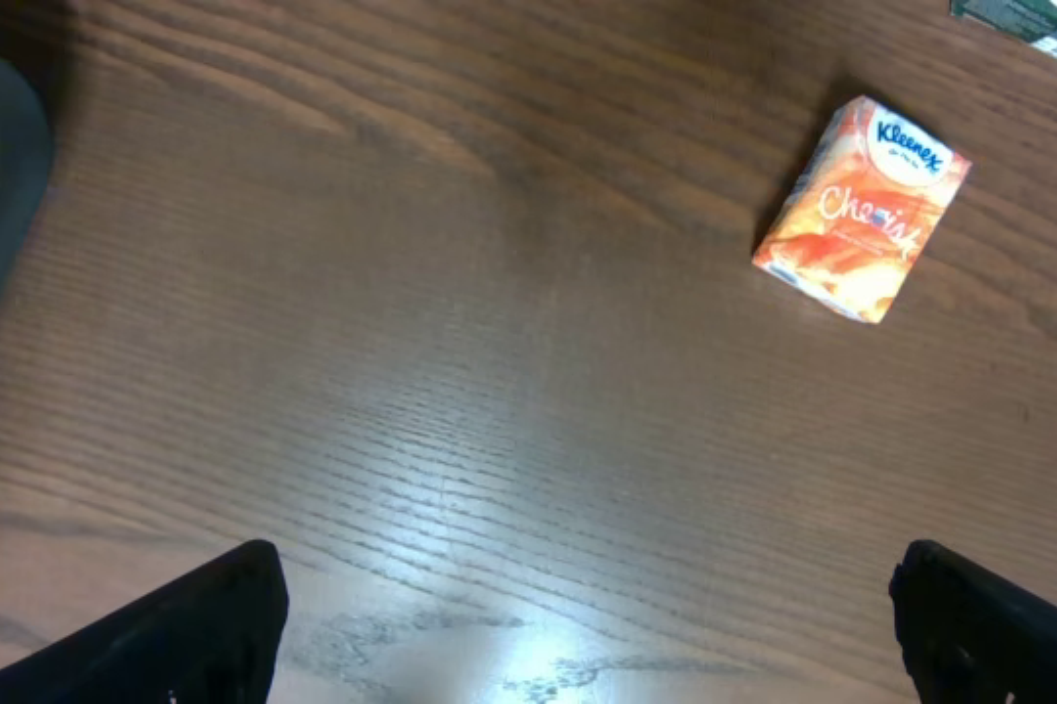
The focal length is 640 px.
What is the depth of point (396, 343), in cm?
26.3
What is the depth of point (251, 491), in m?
0.26
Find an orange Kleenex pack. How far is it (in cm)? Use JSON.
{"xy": [881, 178], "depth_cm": 24.0}
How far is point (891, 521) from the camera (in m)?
0.29
